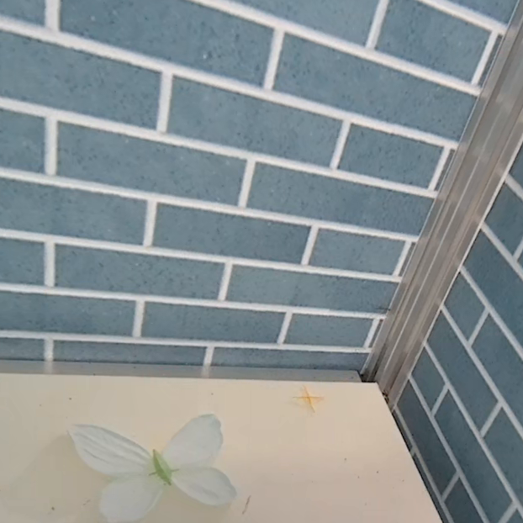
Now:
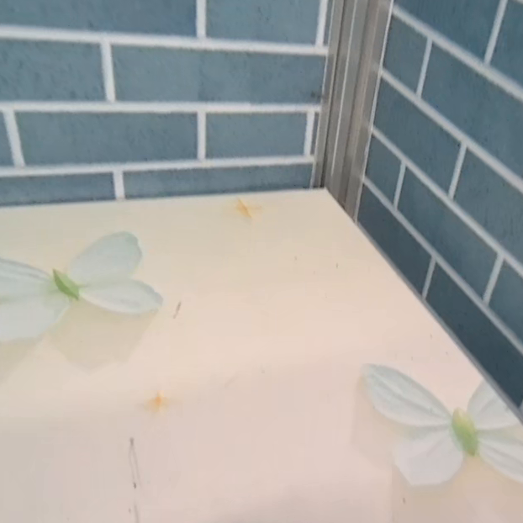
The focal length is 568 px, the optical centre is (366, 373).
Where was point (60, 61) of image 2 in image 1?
[191, 272]
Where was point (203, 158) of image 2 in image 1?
[281, 343]
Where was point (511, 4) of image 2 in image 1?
out of view
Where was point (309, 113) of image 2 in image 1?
[375, 319]
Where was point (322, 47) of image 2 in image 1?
[397, 277]
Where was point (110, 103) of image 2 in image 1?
[220, 301]
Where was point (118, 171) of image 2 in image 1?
[211, 346]
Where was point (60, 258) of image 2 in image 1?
[159, 438]
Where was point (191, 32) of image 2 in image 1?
[297, 261]
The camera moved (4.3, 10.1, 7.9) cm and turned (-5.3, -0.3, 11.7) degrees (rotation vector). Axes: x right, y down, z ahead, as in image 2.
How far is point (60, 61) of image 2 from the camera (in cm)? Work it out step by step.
In image 1: (191, 272)
Lens distortion: small, but non-square pixels can throw off triangulation
Depth by eye ≈ 36.3 cm
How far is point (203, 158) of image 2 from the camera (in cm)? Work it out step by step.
In image 1: (281, 343)
Lens distortion: small, but non-square pixels can throw off triangulation
Depth by eye ≈ 44.9 cm
